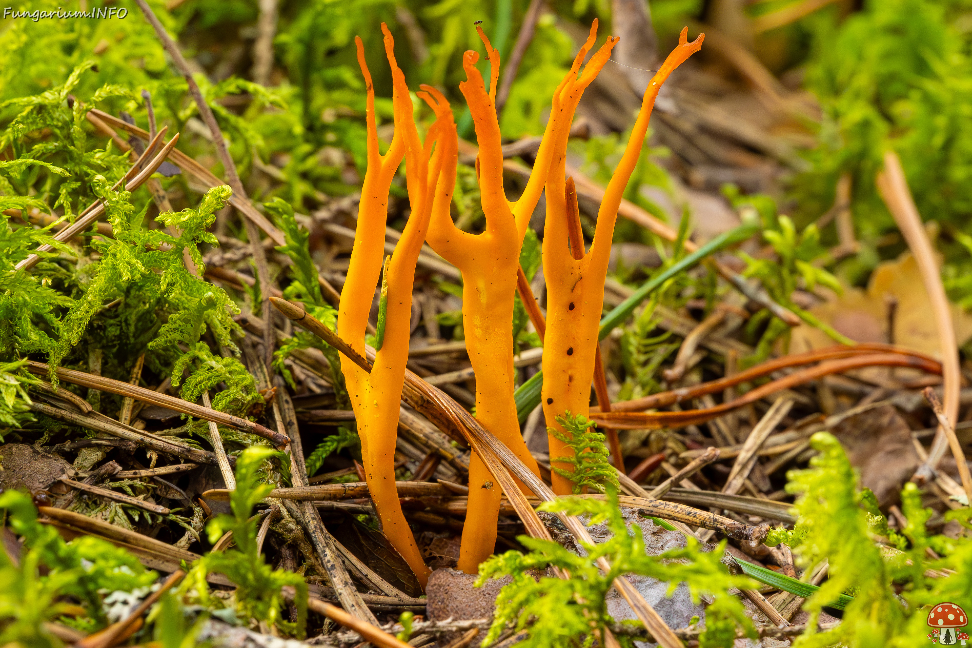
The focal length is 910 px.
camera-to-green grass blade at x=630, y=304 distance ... 11.2 centimeters
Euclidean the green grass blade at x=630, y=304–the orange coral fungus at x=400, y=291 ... 3.8 centimeters
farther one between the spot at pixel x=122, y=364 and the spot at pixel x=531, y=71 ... the spot at pixel x=531, y=71
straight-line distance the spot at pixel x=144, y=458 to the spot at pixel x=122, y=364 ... 1.2 centimeters
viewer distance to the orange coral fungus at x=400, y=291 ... 8.4 centimeters
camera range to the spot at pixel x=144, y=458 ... 9.5 centimeters
